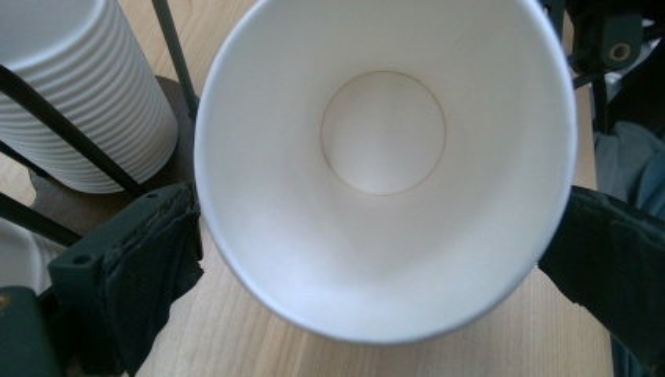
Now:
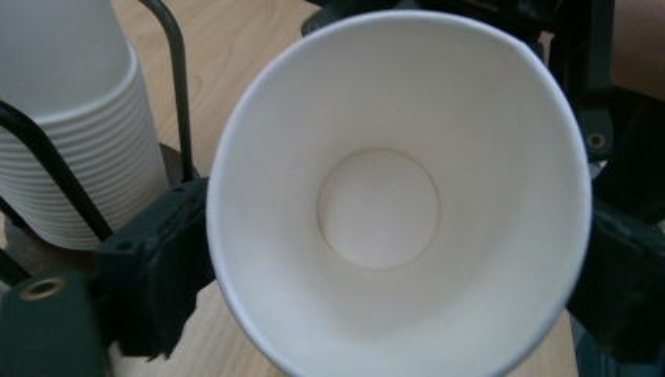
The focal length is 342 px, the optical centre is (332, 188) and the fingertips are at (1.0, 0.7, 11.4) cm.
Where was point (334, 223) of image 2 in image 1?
[340, 153]
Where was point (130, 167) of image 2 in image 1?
[129, 105]
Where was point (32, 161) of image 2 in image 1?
[23, 111]
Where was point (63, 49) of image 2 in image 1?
out of view
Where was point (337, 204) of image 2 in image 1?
[342, 134]
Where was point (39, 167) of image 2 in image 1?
[34, 118]
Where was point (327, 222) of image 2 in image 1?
[332, 153]
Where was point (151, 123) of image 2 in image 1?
[140, 55]
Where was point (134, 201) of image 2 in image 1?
[141, 141]
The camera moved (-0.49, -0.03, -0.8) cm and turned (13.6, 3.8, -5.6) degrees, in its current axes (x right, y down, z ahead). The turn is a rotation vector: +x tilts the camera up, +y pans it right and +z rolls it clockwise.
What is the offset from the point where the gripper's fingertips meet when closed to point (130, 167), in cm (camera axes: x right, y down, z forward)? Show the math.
Same point in image 1: (129, 105)
Lens distortion: small
Without the rotation = (129, 105) rotated by (-13.6, -3.8, 5.6) degrees = (110, 166)
Parallax in x = 110 - 130 = -20 px
Pixels from centre = 110 - 332 = -222 px
Depth = (focal length × move right - pixels from centre × move ahead) / parallax = (342 × (-0.49) - (-222) × (-0.8)) / (-20) = (-167.58 - 177.6) / (-20) = -345.18 / (-20) = 17.3 cm
Right of the camera = (x - centre x) × depth / focal length = (130 - 332) × 17.3 / 342 = -10.2 cm
Down from the camera = (y - centre y) × depth / focal length = (167 - 188) × 17.3 / 342 = -1.1 cm
Offset = (right, down, depth) - fingertips = (-10.2, -1.1, 17.3) - (1.0, 0.7, 11.4) = (-11.2, -1.8, 5.9) cm
Between the fingers? no
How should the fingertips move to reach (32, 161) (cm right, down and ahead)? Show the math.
Same point in image 1: (23, 111)
Lens distortion: small
Without the rotation = (23, 111) rotated by (-13.6, -3.8, 5.6) degrees = (-3, 160)
Parallax in x = -3 - 32 = -35 px
Pixels from centre = -3 - 332 = -335 px
Depth = (focal length × move right - pixels from centre × move ahead) / parallax = (342 × (-0.49) - (-335) × (-0.8)) / (-35) = (-167.58 - 268) / (-35) = -435.58 / (-35) = 12.4 cm
Right of the camera = (x - centre x) × depth / focal length = (32 - 332) × 12.4 / 342 = -10.9 cm
Down from the camera = (y - centre y) × depth / focal length = (161 - 188) × 12.4 / 342 = -1.0 cm
Offset = (right, down, depth) - fingertips = (-10.9, -1.0, 12.4) - (1.0, 0.7, 11.4) = (-11.9, -1.7, 1.0) cm
Between the fingers? no
